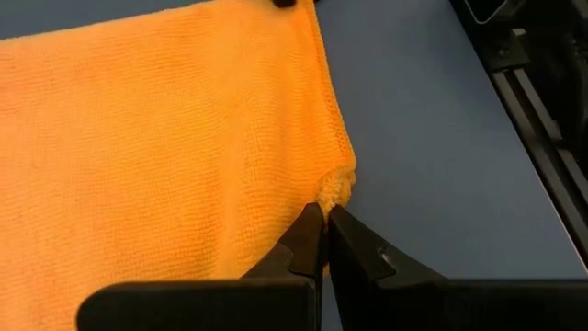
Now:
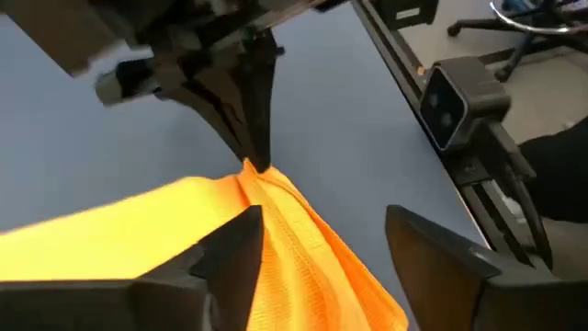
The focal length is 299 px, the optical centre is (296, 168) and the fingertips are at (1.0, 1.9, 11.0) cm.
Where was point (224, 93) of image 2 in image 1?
out of view
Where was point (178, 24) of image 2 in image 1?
out of view
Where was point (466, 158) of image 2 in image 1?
[500, 42]
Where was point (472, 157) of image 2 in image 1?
[510, 39]
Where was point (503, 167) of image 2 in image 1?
[564, 40]
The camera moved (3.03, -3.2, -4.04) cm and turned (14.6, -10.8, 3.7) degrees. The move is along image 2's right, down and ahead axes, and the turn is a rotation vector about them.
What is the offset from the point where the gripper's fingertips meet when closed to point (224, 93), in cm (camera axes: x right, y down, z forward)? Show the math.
In image 1: out of view, so can't triangulate
Depth ≈ 17.7 cm
Right of the camera = (x − centre x) × depth ÷ focal length = (224 − 296) × 17.7 ÷ 299 = -4.3 cm
Down from the camera = (y − centre y) × depth ÷ focal length = (93 − 168) × 17.7 ÷ 299 = -4.4 cm
From the fingertips = (right, down, depth) − fingertips = (-4.3, -4.4, 17.7) − (1.0, 1.9, 11.0) = (-5.3, -6.3, 6.7) cm
Would closing now pinch that exact spot? no
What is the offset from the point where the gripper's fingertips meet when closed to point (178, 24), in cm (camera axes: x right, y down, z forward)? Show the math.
In image 1: out of view, so can't triangulate
Depth ≈ 15.4 cm
Right of the camera = (x − centre x) × depth ÷ focal length = (178 − 296) × 15.4 ÷ 299 = -6.1 cm
Down from the camera = (y − centre y) × depth ÷ focal length = (24 − 168) × 15.4 ÷ 299 = -7.4 cm
From the fingertips = (right, down, depth) − fingertips = (-6.1, -7.4, 15.4) − (1.0, 1.9, 11.0) = (-7.1, -9.3, 4.4) cm
Would closing now pinch that exact spot? no
